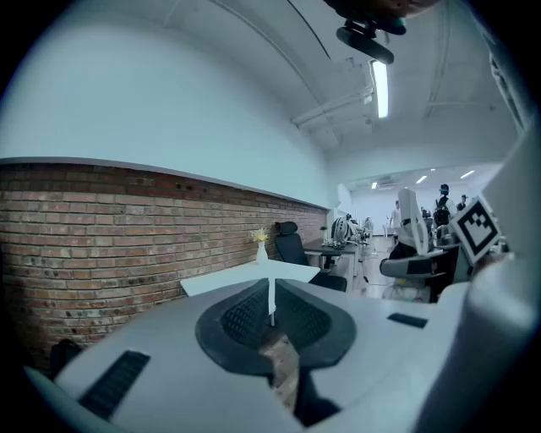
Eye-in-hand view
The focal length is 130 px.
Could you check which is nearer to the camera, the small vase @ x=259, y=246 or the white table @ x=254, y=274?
The white table
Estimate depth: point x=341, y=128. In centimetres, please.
Around 260.3 cm
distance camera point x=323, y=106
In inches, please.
Around 63.3 in
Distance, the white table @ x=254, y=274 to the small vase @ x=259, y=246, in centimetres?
Around 27.4 cm
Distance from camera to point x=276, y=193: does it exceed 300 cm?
No
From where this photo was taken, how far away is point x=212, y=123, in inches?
Around 31.7 in
